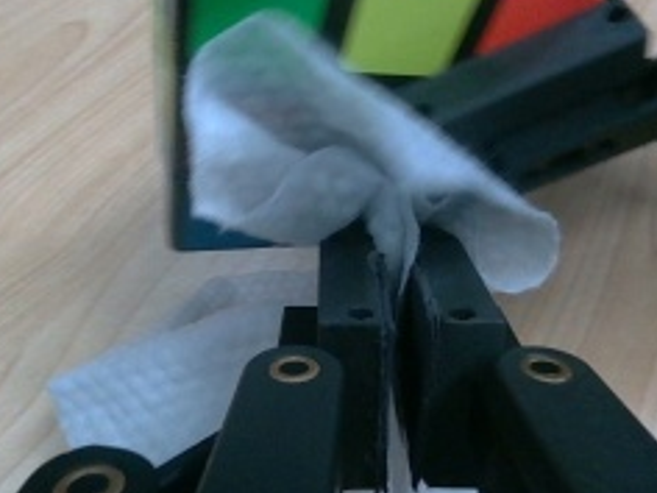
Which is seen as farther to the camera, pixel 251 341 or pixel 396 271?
pixel 251 341

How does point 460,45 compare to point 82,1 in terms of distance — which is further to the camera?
point 82,1

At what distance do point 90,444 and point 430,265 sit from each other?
0.087 meters

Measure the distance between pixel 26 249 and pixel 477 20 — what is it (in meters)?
0.135

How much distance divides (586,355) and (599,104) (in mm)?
75

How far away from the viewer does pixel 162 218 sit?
0.598 ft

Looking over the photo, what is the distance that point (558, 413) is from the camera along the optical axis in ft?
0.207

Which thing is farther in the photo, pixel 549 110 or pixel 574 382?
pixel 549 110

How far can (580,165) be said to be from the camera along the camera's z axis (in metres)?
0.129

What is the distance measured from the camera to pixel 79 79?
21.6 centimetres

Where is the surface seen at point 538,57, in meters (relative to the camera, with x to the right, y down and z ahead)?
(0.041, -0.037, 0.119)

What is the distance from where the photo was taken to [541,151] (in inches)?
4.87

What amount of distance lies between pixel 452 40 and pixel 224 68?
5.1 centimetres

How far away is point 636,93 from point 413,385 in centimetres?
7.8

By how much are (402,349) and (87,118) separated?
0.513 ft

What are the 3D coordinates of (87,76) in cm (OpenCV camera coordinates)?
(-8.6, -6.1, 21.7)

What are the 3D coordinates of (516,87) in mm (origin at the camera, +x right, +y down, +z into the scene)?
(36, -31, 117)

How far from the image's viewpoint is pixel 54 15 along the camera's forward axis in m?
0.237

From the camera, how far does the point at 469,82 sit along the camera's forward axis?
12.2 centimetres

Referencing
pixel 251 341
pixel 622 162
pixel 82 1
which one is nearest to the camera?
pixel 251 341

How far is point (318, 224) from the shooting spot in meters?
0.104

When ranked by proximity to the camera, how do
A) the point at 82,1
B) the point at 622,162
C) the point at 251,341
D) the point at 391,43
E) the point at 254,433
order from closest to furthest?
the point at 254,433 < the point at 391,43 < the point at 251,341 < the point at 622,162 < the point at 82,1

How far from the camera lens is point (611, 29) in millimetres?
115
